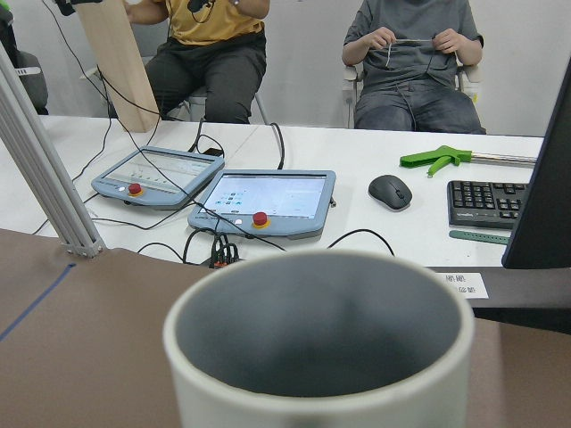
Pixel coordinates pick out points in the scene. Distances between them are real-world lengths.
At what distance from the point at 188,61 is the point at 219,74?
190mm

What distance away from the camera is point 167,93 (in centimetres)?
161.5

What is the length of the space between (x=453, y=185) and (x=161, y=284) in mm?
634

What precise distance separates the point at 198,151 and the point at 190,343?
1.111 metres

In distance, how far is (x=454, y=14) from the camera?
176.2 cm

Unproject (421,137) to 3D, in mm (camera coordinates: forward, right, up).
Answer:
(1109, 362, 201)

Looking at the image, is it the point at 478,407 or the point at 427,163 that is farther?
the point at 427,163

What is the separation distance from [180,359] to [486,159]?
3.349 feet

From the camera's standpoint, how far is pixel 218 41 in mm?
1615

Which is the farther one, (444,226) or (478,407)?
(444,226)

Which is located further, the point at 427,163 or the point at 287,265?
the point at 427,163

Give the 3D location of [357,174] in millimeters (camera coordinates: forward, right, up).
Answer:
(1006, 172, 94)

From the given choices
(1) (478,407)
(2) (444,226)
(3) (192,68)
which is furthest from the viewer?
(3) (192,68)

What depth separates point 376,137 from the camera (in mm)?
1139

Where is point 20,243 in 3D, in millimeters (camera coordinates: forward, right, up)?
(769, -498, -58)

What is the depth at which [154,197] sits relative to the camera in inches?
38.46

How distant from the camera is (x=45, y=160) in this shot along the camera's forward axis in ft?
1.959

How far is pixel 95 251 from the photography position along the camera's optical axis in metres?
0.702

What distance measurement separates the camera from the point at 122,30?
1207 millimetres

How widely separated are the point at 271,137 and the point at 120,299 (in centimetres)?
71.8

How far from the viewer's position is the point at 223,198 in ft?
3.087

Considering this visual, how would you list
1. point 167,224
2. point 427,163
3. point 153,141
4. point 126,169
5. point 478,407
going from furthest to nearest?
point 153,141 → point 126,169 → point 427,163 → point 167,224 → point 478,407

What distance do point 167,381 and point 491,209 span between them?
667 mm
